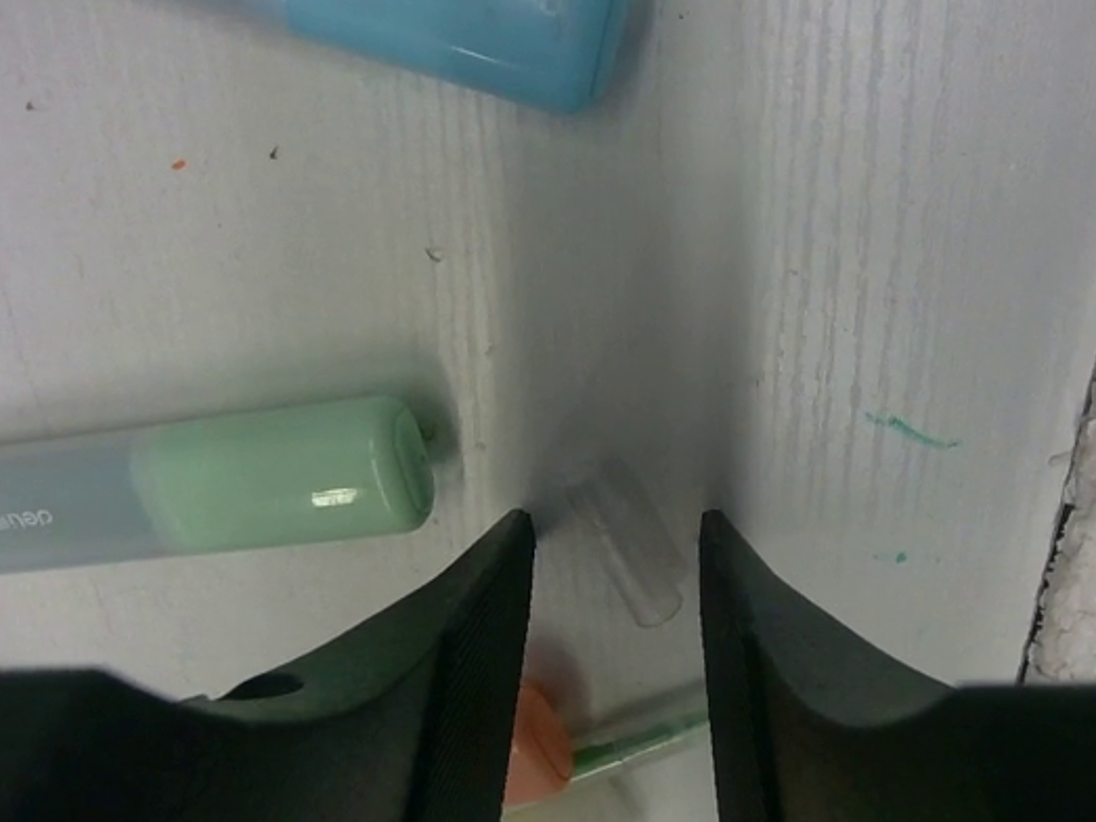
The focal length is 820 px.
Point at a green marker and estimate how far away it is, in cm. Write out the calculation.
Pixel: (319, 472)
Edge pixels: (188, 422), (203, 551)
Span in the image = √((203 − 188)² + (551 − 422)²) = 130 px
Actual span ≈ 2.2 cm
Depth = focal length × actual span ÷ span in the image = 820 × 2.2 ÷ 130 = 13.9 cm
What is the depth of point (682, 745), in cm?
17.4
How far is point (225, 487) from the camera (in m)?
0.130
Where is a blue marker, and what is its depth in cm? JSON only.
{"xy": [506, 7], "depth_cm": 9.9}
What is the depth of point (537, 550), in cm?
15.3
